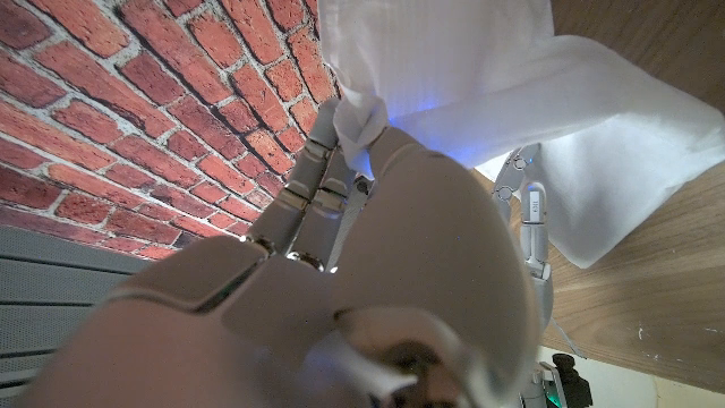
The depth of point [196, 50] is 45.6 centimetres.
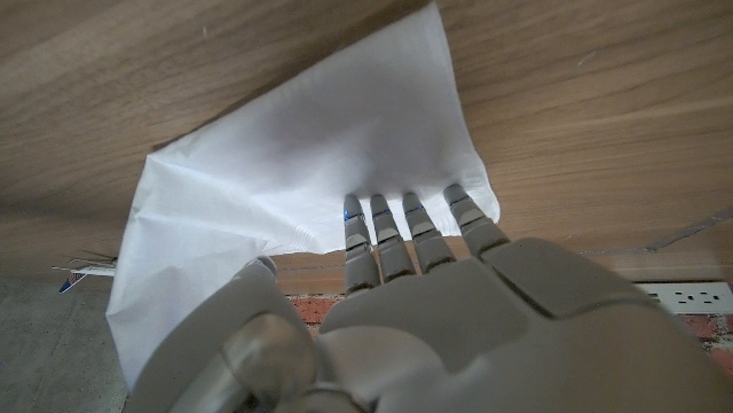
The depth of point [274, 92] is 10.4 centimetres.
